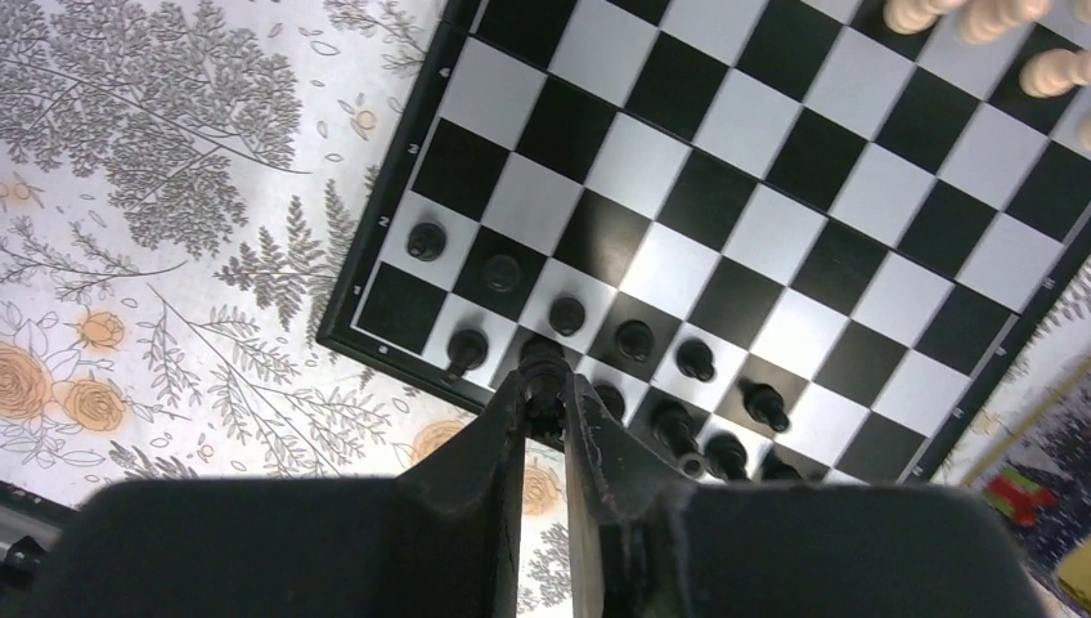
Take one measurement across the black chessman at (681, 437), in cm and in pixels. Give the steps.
Real span: about 3.4 cm
Edge pixels: (658, 405), (704, 469)
Span in pixels = sqrt((704 - 658)^2 + (469 - 405)^2) = 79 px
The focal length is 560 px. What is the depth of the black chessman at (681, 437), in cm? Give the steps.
Distance from the camera = focal length * real span / span in pixels = 560 * 3.4 / 79 = 24.1 cm
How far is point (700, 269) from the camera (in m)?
0.230
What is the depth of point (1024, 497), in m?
0.243
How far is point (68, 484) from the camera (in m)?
0.276
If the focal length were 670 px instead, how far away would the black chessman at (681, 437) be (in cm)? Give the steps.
Distance from the camera = focal length * real span / span in pixels = 670 * 3.4 / 79 = 28.8 cm
